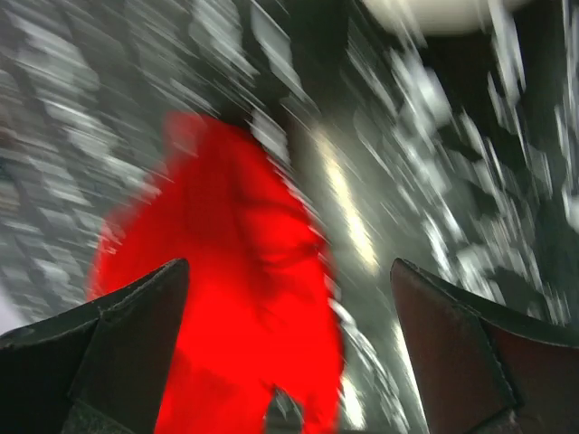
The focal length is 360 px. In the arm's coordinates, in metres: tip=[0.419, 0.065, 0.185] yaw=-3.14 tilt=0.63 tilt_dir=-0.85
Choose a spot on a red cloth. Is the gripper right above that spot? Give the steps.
Red cloth: pixel (256, 243)
Where the gripper would land: (375, 174)
Gap right in the image ~ -0.104 m
Gap up in the image ~ -0.077 m
Image right, in the arm's axes = (cos(yaw), sin(yaw)) = (cos(-3.14), sin(-3.14)) = (-1.000, -0.002)
Image up, in the arm's axes = (-sin(yaw), cos(yaw)) = (0.002, -1.000)
Move = gap right * image right + gap up * image up = -0.104 * (-1.000, -0.002) + (-0.077) * (0.002, -1.000) = (0.104, 0.077) m
New position = tip + move = (0.419, 0.065) + (0.104, 0.077) = (0.523, 0.142) m
Length of the move = sqrt(0.104**2 + 0.077**2) = 0.129 m
Lined up (within 0.02 m)? 0.129 >= 0.02, so no
